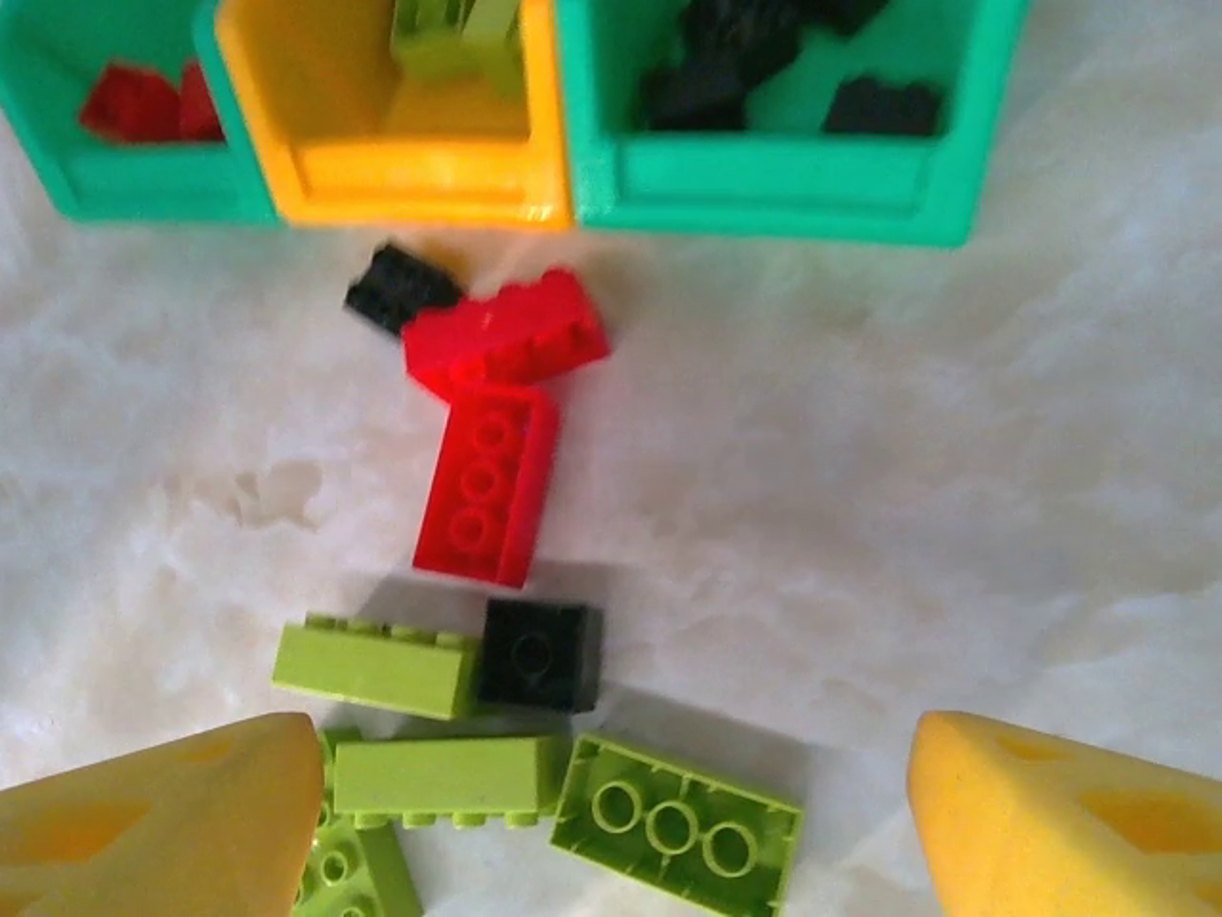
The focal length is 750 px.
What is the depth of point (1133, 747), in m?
0.194
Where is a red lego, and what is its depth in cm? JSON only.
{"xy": [499, 447], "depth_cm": 24.3}
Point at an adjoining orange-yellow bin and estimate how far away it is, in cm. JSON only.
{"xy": [358, 142], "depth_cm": 26.1}
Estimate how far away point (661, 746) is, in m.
0.226
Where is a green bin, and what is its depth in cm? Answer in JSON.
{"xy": [774, 180], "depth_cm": 22.2}
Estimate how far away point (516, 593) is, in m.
0.252
